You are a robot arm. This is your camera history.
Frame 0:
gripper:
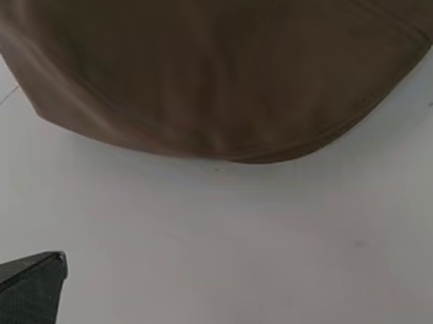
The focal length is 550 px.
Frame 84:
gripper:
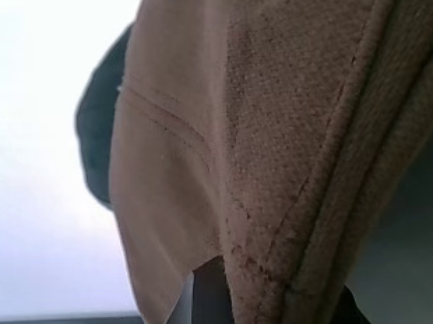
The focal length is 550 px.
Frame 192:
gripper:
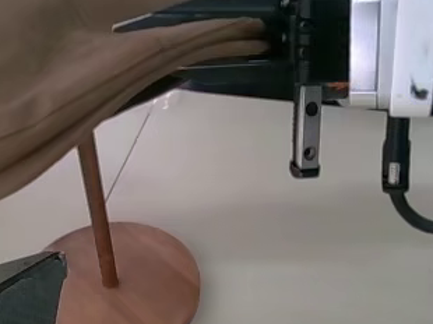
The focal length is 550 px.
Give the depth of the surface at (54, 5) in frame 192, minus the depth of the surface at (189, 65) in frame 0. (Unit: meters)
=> 0.056 metres
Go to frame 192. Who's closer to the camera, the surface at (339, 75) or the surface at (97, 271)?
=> The surface at (339, 75)
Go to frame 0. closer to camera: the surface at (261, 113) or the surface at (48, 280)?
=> The surface at (48, 280)
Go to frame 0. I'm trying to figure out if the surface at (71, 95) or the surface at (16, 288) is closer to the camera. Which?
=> The surface at (16, 288)
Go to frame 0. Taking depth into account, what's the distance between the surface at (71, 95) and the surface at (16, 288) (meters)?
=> 0.152 metres
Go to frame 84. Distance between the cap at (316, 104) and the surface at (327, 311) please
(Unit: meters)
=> 0.024 metres
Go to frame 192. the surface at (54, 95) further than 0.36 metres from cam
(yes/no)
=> No
